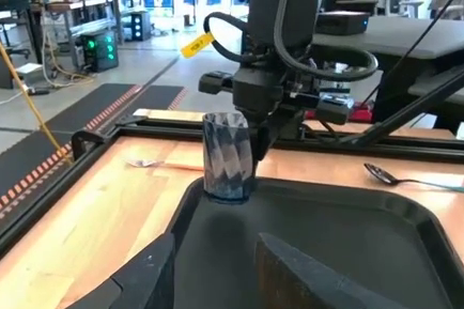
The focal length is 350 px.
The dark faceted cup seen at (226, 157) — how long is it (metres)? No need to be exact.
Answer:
0.12 metres.
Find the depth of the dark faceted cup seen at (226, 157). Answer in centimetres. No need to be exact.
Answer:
46 centimetres.
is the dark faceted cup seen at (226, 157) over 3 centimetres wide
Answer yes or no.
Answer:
Yes.
